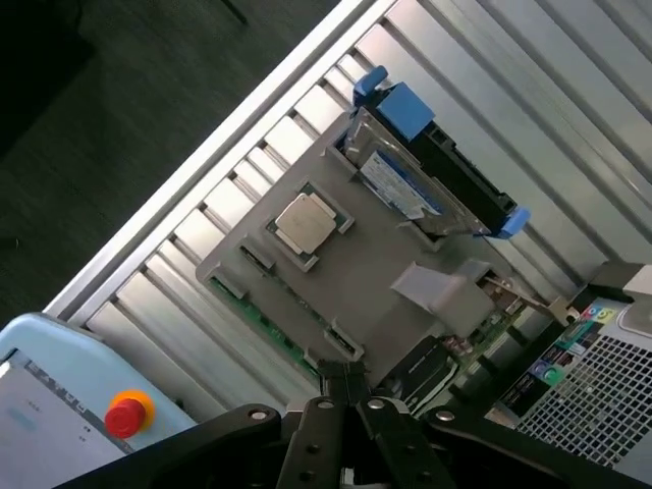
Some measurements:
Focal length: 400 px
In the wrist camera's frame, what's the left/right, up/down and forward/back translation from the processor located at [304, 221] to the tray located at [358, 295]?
1.9 inches right / 2.6 inches down / 0.7 inches forward.

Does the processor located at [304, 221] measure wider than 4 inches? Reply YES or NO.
NO.

